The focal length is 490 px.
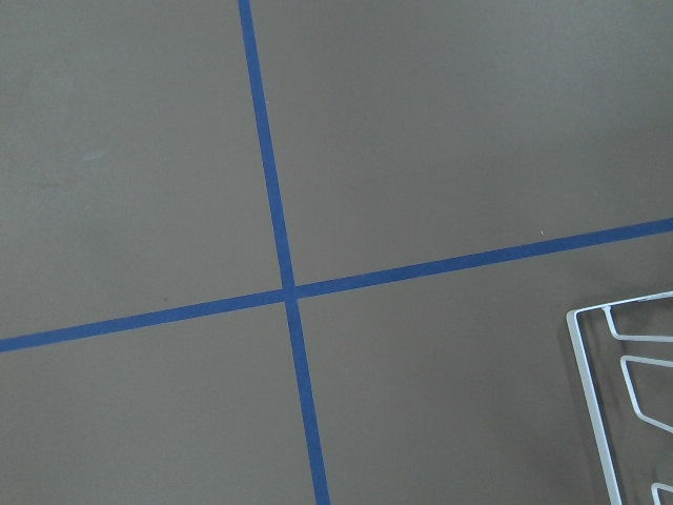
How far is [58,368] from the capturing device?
0.384 meters

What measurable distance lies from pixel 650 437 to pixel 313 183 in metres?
0.313

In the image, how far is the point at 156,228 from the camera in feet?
1.303

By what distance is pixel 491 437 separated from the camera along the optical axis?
35.8 cm

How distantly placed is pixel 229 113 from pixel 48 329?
22.8cm

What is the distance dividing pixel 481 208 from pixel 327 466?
0.751ft

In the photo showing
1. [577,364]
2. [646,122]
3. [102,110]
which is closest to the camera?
[577,364]

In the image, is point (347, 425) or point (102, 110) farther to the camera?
point (102, 110)

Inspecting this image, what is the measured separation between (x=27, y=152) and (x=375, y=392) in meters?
0.352

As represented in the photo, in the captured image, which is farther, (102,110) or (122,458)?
(102,110)

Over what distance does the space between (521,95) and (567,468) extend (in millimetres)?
289

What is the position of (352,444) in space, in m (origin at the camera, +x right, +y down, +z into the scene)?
(0.012, 0.141, 0.363)

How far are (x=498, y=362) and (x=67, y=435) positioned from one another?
13.18 inches

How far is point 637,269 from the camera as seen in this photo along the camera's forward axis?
372mm

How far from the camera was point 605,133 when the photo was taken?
15.35 inches

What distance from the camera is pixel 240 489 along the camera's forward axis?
36.2 cm

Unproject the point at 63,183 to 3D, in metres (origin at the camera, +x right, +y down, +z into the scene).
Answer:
(-0.228, -0.059, 0.408)

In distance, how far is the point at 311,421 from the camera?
0.368 m

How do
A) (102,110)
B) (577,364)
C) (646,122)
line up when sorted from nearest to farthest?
(577,364), (646,122), (102,110)

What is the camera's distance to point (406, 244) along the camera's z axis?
384 mm

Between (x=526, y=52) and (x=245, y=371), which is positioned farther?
(x=526, y=52)

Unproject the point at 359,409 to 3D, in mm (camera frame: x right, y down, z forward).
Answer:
(17, 117, 367)

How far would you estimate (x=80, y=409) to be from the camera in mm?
378
